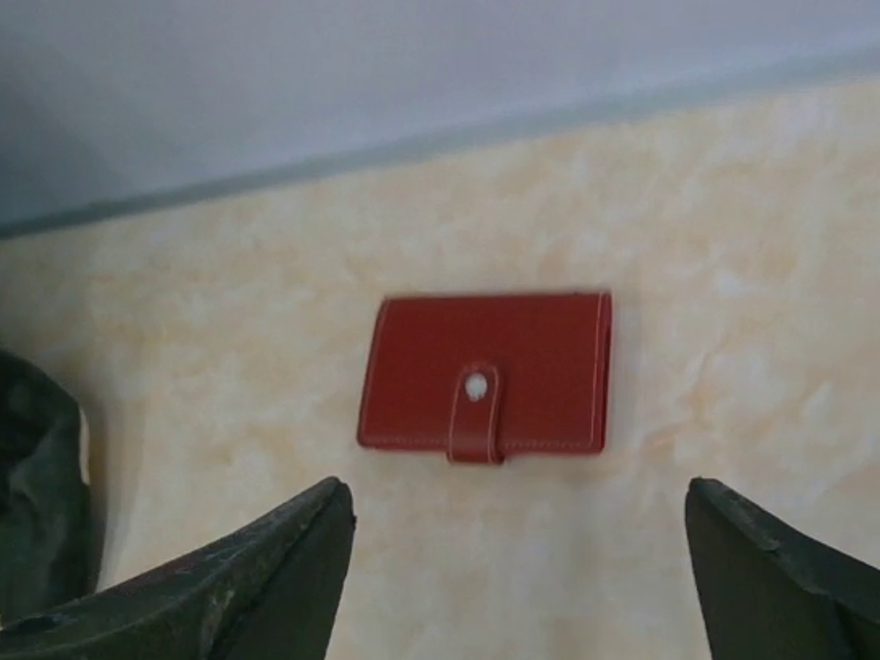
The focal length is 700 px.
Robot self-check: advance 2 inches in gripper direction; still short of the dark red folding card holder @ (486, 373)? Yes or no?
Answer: Yes
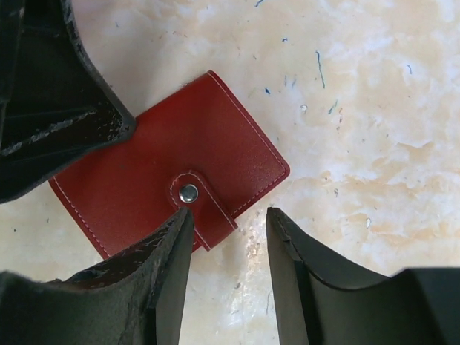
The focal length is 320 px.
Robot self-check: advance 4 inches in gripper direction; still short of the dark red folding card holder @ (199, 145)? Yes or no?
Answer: No
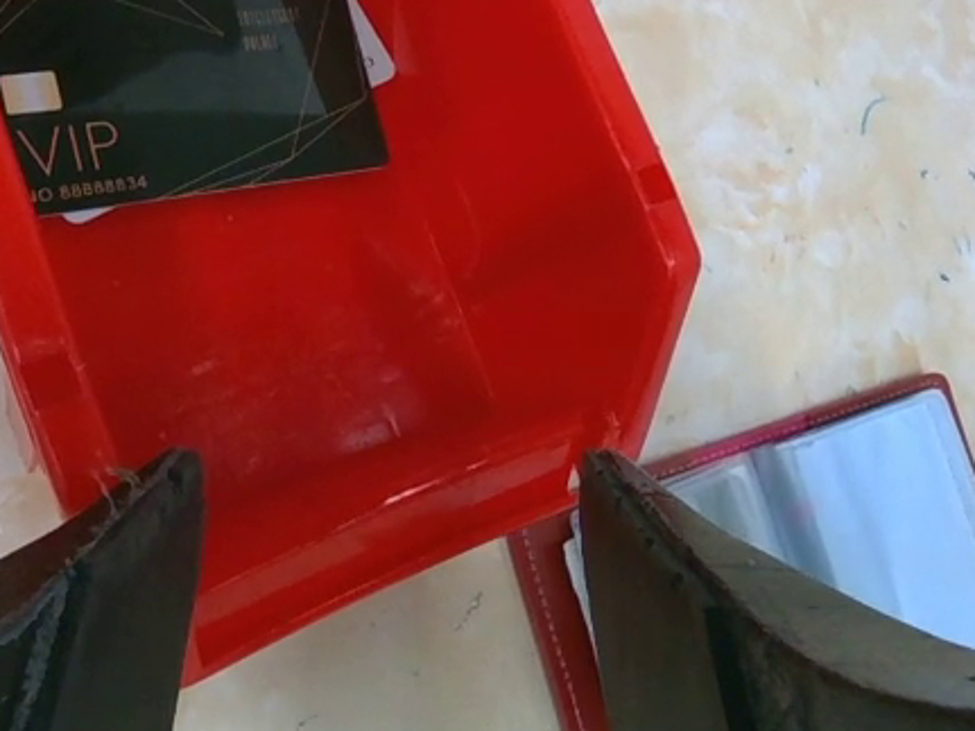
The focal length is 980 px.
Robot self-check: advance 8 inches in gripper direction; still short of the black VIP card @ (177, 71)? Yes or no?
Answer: No
